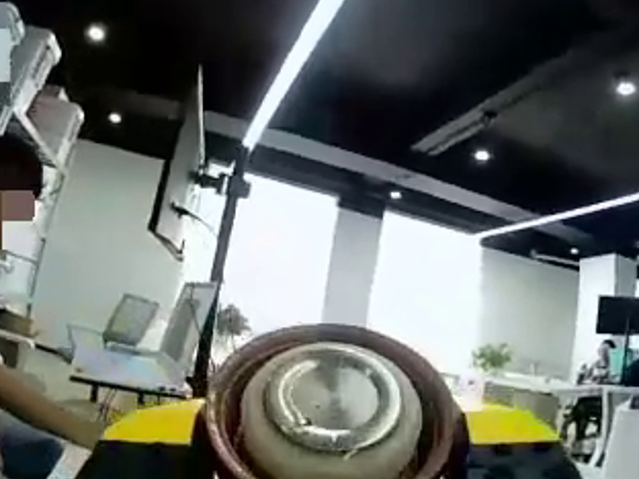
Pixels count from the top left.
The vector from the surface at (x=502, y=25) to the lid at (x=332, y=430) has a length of 112.6 inches.
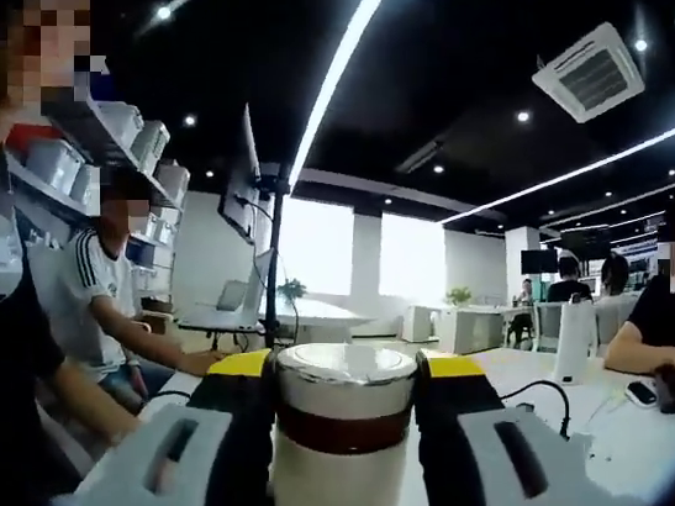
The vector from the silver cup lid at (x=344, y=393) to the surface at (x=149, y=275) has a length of 113.6 inches.
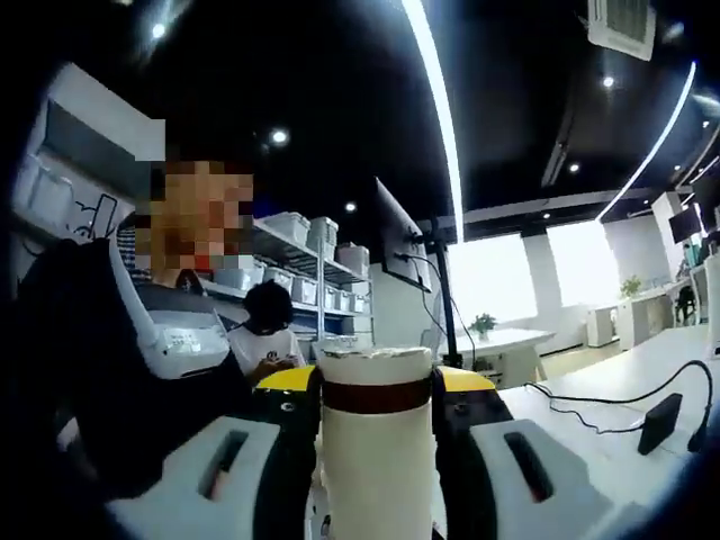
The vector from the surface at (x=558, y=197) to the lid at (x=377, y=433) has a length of 193.0 inches.
